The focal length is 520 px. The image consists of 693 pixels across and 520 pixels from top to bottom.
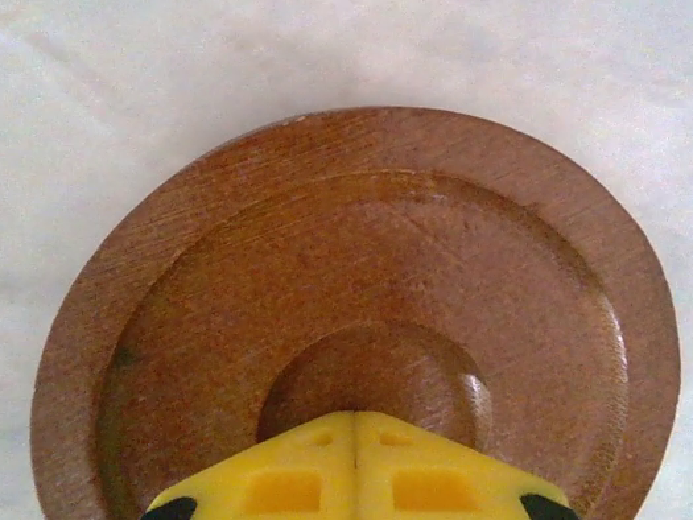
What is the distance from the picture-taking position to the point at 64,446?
3.17 inches

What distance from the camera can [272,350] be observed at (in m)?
0.08

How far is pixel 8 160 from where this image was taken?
0.249 feet

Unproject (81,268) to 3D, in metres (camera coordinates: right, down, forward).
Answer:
(-0.042, 0.001, 0.082)

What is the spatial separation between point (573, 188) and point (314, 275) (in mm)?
43

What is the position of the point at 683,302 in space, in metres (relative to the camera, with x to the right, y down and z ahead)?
(0.066, 0.008, 0.100)

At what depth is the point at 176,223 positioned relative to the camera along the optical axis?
7.4 centimetres

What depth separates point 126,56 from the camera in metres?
0.07

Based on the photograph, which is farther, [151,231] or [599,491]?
[599,491]

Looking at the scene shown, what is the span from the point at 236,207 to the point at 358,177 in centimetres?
1.8

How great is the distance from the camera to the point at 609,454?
0.09 m

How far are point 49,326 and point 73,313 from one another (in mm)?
11

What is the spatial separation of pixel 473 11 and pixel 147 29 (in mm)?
49

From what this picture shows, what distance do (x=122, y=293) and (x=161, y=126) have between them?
0.084 ft

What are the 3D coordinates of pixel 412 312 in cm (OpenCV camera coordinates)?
(1.1, 0.8, 8.3)

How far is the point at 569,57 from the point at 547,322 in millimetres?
44

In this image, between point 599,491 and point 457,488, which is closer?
point 457,488

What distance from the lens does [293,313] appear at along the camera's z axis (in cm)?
8.1

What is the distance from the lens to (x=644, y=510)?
4.51 inches

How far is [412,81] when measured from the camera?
0.08 meters

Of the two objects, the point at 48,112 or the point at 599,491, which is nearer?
the point at 48,112
